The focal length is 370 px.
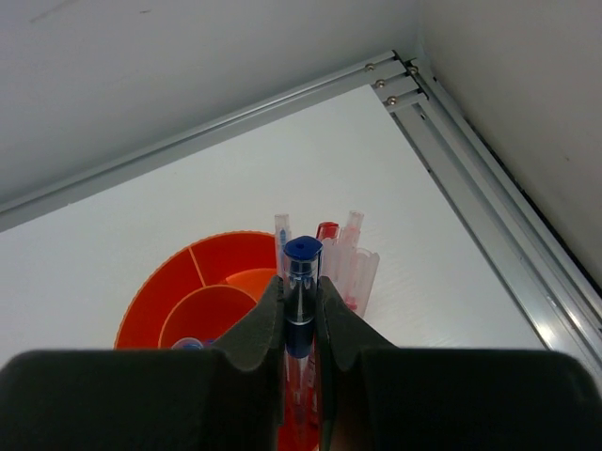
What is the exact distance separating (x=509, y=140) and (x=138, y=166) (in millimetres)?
405

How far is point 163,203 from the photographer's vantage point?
1.258 ft

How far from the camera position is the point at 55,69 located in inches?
13.57

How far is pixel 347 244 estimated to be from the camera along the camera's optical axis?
0.181 metres

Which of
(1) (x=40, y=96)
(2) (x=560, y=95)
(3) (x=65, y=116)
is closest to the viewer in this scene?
(2) (x=560, y=95)

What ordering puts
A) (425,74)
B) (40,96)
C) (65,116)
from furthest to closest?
1. (425,74)
2. (65,116)
3. (40,96)

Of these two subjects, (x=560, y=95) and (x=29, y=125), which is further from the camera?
(x=29, y=125)

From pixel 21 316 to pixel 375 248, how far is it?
13.48 inches

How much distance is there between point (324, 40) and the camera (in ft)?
1.372

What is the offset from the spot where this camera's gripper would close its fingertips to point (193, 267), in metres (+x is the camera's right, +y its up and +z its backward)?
(-0.075, -0.004, -0.105)

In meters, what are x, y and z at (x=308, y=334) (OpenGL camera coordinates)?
(0.001, -0.036, -0.124)

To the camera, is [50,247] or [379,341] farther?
[50,247]

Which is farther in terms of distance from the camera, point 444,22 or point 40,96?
point 444,22

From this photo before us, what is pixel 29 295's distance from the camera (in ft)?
1.178

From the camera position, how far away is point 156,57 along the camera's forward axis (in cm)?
36.8

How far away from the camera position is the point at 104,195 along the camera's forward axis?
0.399m

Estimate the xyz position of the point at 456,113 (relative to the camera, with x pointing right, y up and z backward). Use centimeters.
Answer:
(16.8, 12.8, -40.8)

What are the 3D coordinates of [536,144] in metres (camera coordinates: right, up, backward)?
(0.217, 0.079, -0.344)

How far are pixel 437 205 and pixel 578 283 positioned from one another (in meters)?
0.134

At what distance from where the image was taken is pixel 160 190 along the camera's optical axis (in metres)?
0.392

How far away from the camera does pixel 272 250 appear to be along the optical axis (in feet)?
0.817

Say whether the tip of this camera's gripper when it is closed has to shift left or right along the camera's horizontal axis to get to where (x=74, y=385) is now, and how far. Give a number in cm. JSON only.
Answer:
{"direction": "left", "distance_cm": 1.8}

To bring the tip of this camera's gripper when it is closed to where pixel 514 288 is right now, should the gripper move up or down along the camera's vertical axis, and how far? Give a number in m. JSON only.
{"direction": "down", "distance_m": 0.027}

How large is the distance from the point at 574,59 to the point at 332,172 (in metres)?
0.211

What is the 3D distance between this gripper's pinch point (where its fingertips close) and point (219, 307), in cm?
8.7

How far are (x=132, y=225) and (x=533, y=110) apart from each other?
40.0 centimetres

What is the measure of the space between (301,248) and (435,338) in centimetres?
21.7
